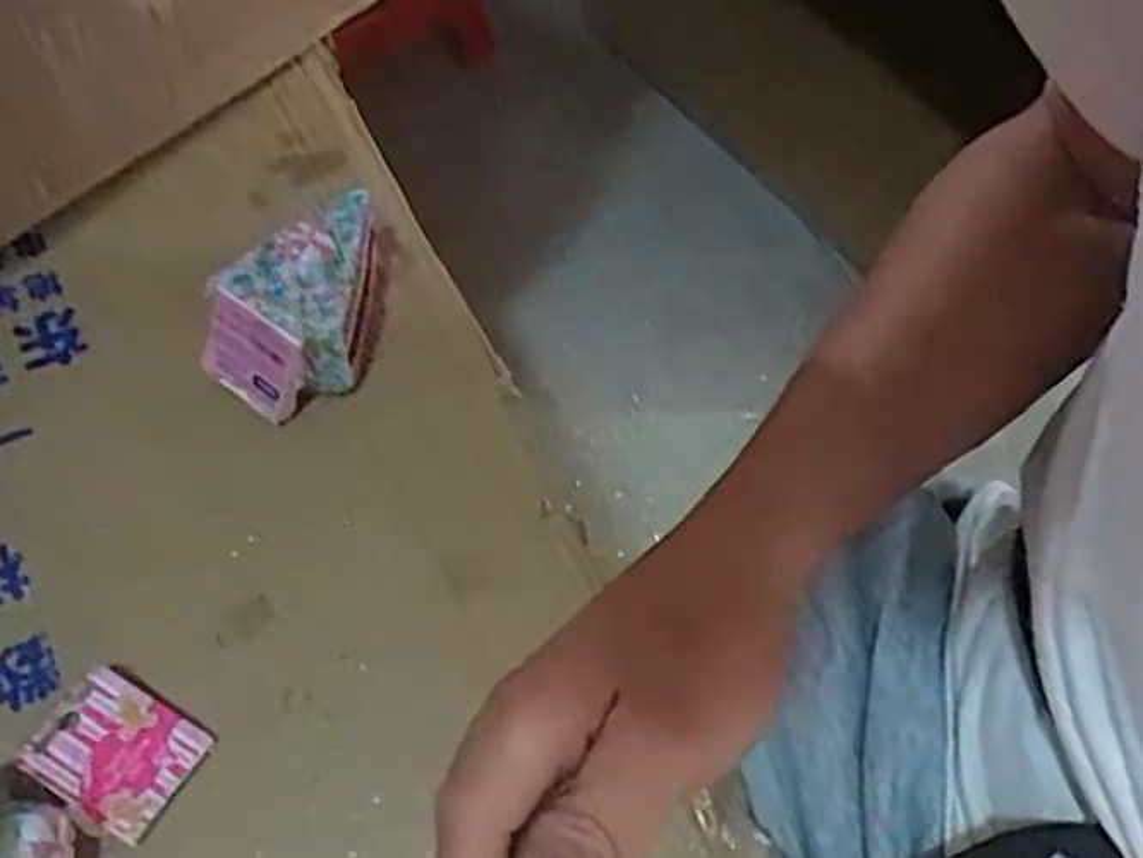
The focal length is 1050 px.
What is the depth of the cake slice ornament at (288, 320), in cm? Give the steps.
Endpoints: (364, 188), (272, 422)
True size ≈ 11.4 cm
Size in the image = √((364 − 272)² + (422 − 188)²) = 251 px
Depth = focal length × true size ÷ size in the image = 1050 × 11.4 ÷ 251 = 47.7 cm
